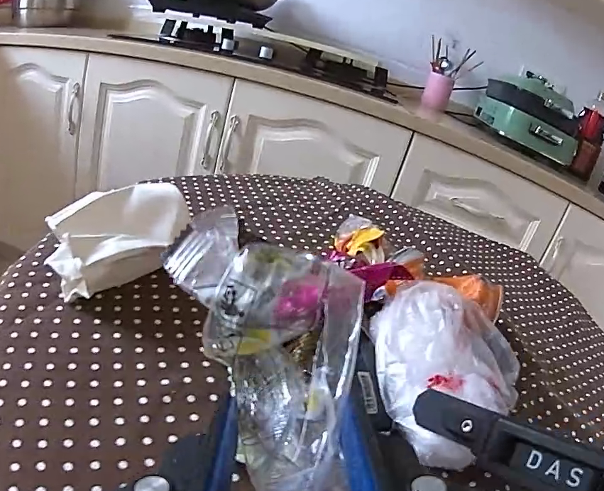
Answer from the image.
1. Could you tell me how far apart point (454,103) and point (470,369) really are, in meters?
1.296 meters
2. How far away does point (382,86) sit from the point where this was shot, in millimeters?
1138 millimeters
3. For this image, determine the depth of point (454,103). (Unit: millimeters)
1321 millimeters
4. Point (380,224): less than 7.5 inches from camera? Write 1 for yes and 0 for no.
0
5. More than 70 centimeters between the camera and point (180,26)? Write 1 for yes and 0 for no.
1
